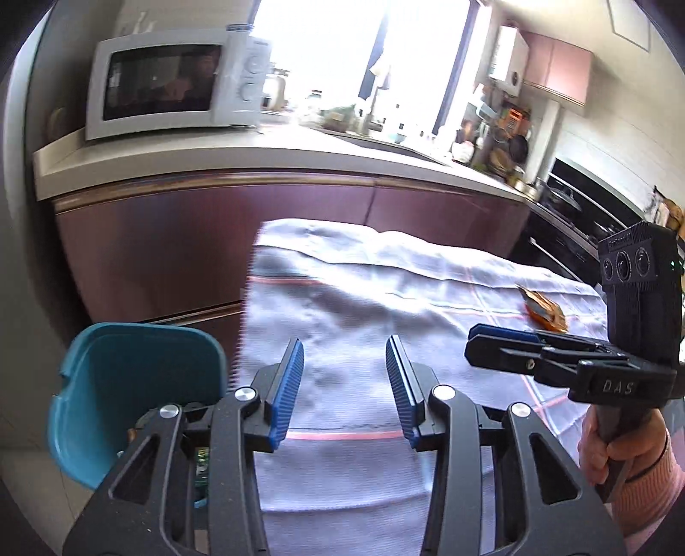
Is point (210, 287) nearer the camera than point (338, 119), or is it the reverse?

Point (210, 287)

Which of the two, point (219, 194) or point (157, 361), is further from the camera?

Point (219, 194)

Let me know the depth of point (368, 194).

25.1 in

